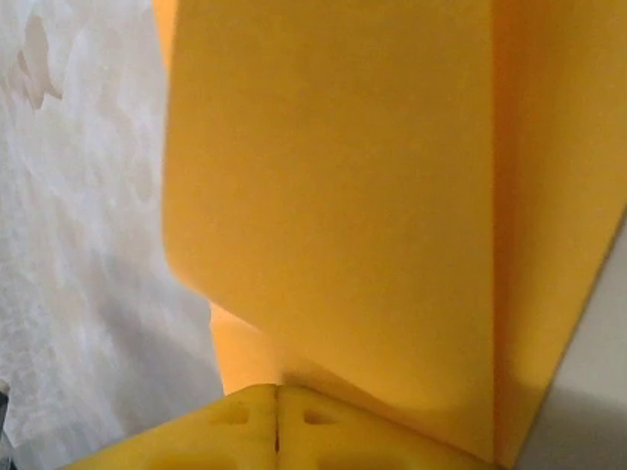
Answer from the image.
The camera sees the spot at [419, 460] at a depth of 7.1 centimetres.
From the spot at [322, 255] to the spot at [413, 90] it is 2.1 centimetres.
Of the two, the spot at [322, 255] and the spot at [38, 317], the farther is the spot at [38, 317].
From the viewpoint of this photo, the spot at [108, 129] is 14.1 centimetres away.
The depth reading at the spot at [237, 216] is 7.1 centimetres.
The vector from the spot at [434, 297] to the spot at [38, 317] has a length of 24.9 centimetres.
